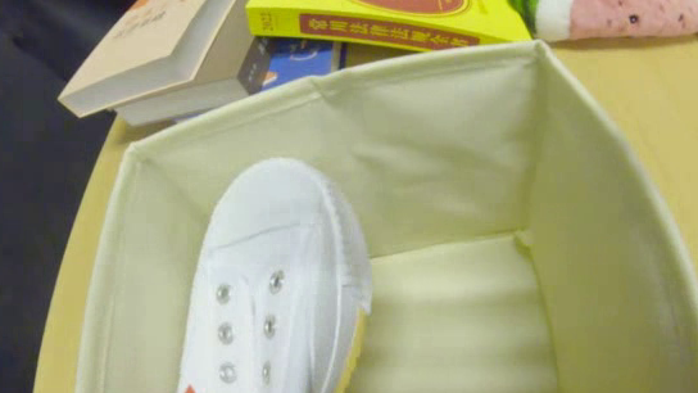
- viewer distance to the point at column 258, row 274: 5.9 inches
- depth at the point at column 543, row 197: 8.2 inches
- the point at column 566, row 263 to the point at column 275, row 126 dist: 6.3 inches
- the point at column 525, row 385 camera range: 8.4 inches
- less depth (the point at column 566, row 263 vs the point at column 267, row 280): the point at column 267, row 280
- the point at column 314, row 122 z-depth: 6.9 inches
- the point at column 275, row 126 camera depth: 6.8 inches
